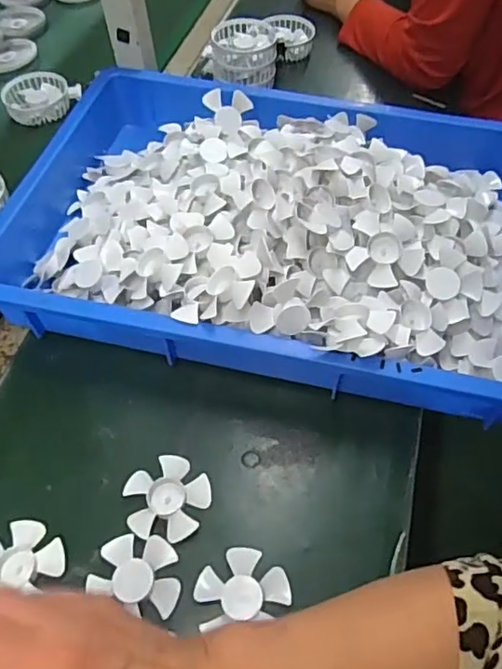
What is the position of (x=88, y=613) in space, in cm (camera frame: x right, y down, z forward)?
(-7.5, 12.8, 27.0)

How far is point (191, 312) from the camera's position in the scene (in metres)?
0.51

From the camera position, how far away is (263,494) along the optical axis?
500 mm

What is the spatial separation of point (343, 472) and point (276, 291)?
0.17m

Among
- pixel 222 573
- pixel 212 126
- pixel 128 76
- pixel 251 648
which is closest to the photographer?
pixel 251 648

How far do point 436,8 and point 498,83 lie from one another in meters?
0.15

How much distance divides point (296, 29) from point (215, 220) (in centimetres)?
48.5

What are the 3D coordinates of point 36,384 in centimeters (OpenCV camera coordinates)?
(-20.8, 4.8, 56.2)

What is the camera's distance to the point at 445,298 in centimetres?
53.4

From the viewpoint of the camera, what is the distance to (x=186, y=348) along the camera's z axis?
1.834 ft

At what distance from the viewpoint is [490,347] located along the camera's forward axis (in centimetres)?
53.9

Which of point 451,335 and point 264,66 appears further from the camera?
point 264,66

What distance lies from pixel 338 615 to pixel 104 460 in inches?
10.75

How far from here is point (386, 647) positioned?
310 millimetres

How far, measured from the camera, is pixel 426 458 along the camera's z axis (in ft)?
3.99

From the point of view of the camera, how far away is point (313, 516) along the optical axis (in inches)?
19.37

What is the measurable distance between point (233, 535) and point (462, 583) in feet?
0.64

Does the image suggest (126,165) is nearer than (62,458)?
No

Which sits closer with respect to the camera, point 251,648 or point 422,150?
point 251,648

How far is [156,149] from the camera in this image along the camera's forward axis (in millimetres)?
690

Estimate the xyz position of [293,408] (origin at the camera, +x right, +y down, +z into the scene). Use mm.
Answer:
(41, 69, 546)

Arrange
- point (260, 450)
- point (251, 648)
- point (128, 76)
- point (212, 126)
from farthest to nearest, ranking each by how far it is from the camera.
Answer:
point (128, 76)
point (212, 126)
point (260, 450)
point (251, 648)

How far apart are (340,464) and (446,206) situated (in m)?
0.28
